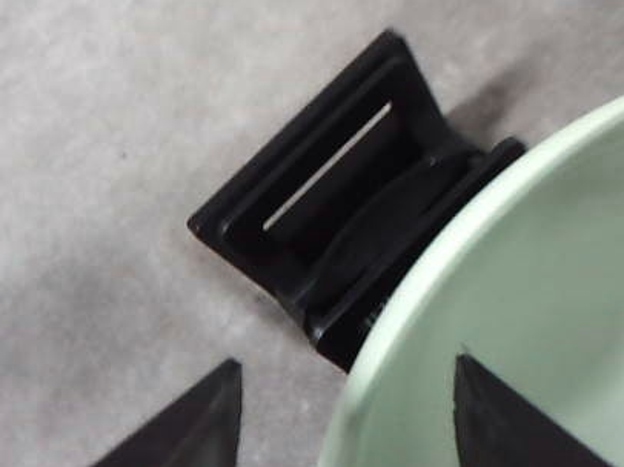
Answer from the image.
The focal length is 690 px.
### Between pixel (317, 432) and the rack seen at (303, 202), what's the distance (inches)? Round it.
roughly 4in

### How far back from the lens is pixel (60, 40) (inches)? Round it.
roughly 19in

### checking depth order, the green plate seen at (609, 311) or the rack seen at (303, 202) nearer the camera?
the green plate

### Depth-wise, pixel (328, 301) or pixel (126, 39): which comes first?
pixel (328, 301)

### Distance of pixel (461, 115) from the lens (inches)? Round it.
roughly 13in

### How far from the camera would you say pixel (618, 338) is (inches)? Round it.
roughly 7in

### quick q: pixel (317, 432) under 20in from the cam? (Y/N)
Y

